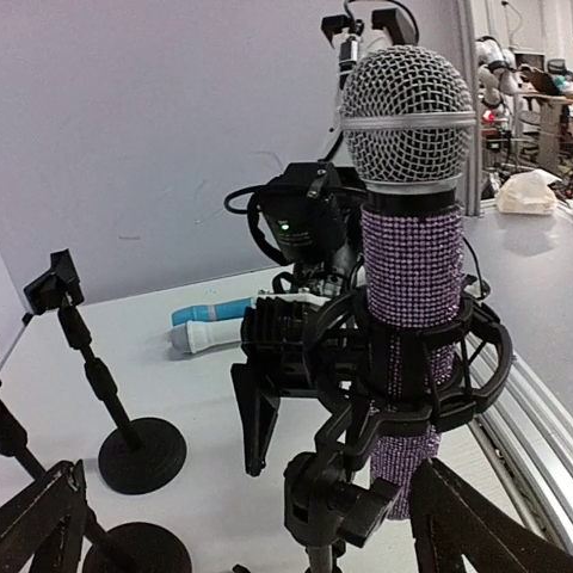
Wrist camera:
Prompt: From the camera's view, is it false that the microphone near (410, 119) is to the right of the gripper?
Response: No

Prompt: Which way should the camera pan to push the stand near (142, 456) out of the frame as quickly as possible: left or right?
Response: Right

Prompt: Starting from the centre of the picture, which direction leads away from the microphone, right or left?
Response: Left

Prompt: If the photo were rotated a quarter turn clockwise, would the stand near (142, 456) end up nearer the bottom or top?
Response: Top

